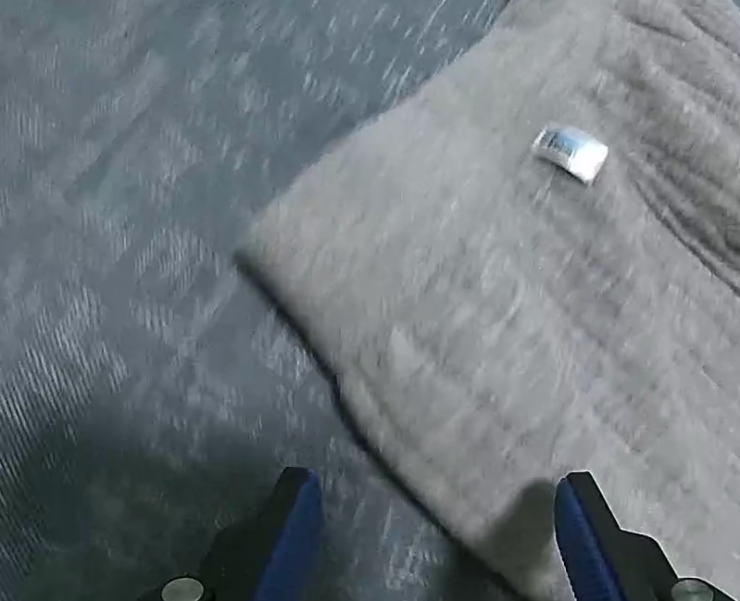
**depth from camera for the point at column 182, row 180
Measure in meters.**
Seen from the camera, the point at column 182, row 180 lies at a depth of 0.140 m.

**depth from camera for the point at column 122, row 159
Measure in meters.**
Seen from the camera, the point at column 122, row 159 lies at a depth of 0.136 m.

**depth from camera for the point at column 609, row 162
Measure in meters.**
Seen from the camera, the point at column 609, row 162 lies at a depth of 0.188 m.

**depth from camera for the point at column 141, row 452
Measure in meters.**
Seen from the camera, the point at column 141, row 452 lies at a depth of 0.116 m.

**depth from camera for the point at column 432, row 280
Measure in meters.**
Seen from the camera, the point at column 432, row 280 lies at a depth of 0.146 m.

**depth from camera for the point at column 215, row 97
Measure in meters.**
Seen from the camera, the point at column 215, row 97 lies at a depth of 0.151 m.

